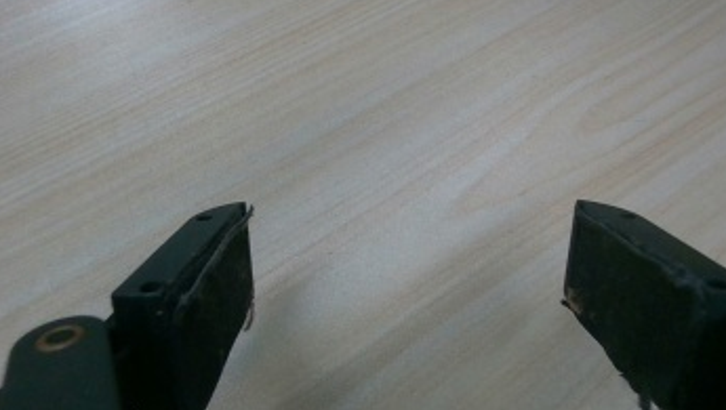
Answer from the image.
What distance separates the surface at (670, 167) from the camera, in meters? 0.14 m
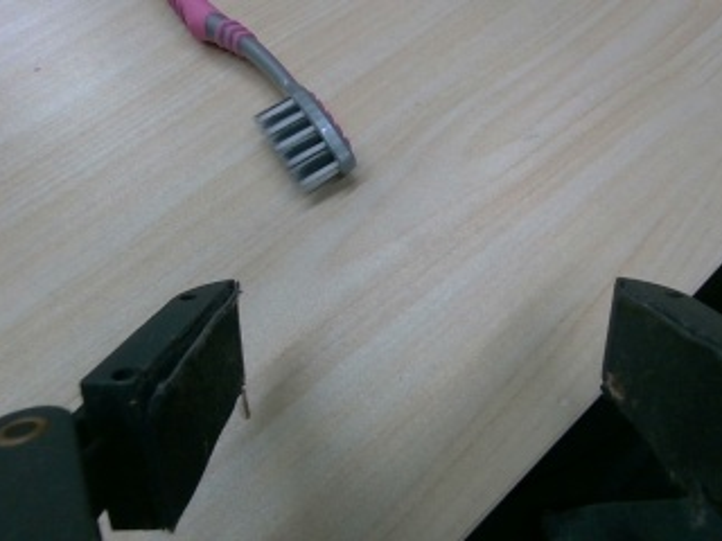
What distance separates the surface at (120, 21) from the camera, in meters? 0.17 m
